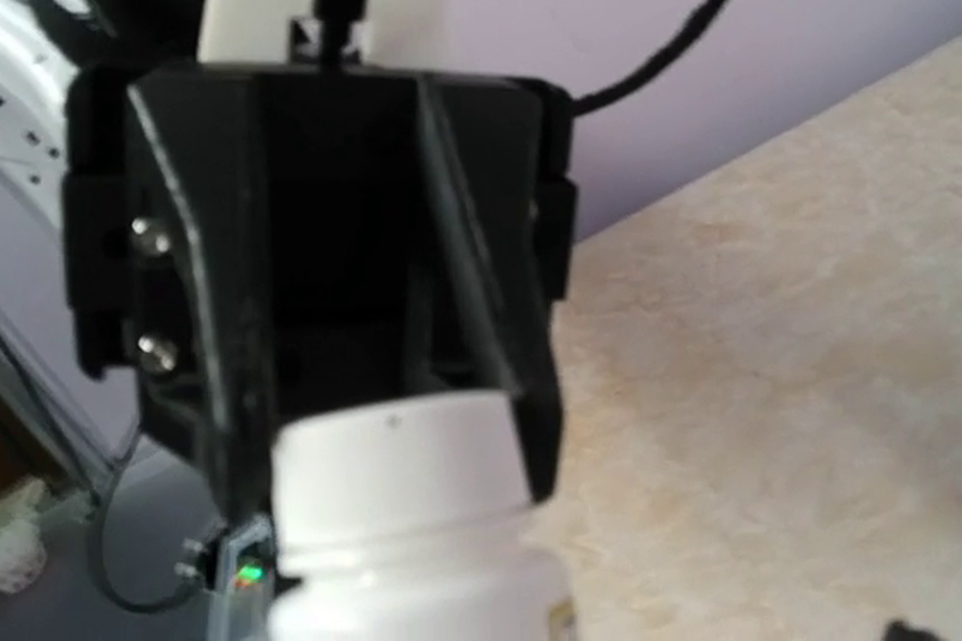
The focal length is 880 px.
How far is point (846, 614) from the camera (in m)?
0.365
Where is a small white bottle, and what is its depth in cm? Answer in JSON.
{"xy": [402, 499], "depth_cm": 8.3}
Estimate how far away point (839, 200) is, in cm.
63.8
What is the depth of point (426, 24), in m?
0.174
